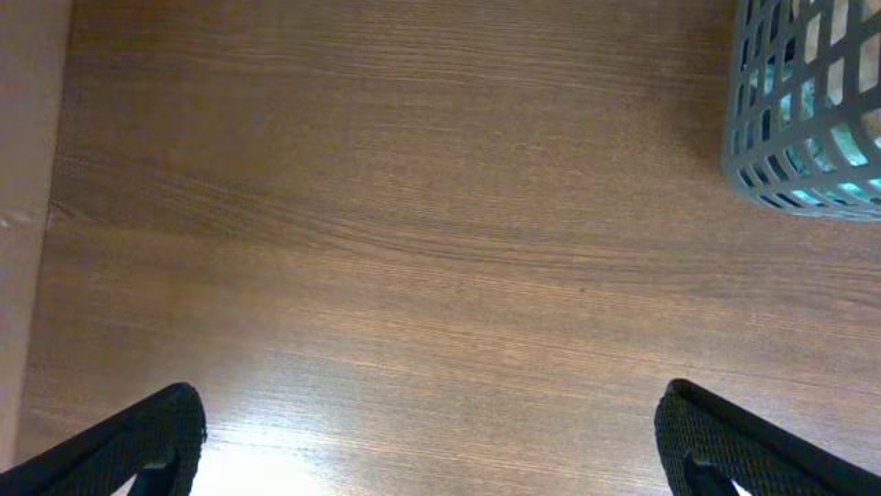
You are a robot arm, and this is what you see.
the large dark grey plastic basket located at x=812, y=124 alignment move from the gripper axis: right: 197 mm, then up: 28 mm
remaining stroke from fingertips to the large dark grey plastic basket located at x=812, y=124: 170 mm
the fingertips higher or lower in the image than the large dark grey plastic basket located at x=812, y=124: lower
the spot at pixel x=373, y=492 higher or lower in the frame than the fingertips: lower
